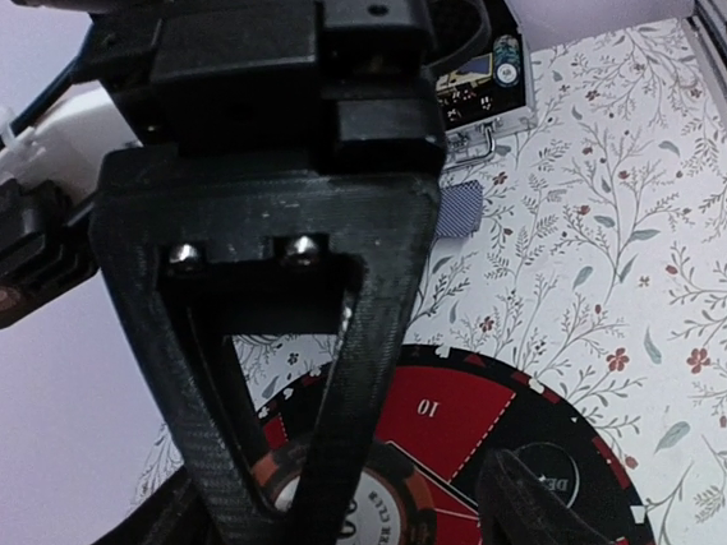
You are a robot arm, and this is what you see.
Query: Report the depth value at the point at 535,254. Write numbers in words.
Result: Thirty-eight centimetres
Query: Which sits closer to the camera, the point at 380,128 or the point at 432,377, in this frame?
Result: The point at 380,128
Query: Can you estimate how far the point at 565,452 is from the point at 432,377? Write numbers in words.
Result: Fourteen centimetres
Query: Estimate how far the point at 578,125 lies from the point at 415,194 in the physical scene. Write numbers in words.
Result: Forty-five centimetres
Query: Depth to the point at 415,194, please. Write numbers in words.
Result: Seven centimetres
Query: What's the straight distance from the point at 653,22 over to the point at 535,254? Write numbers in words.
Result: Forty-one centimetres
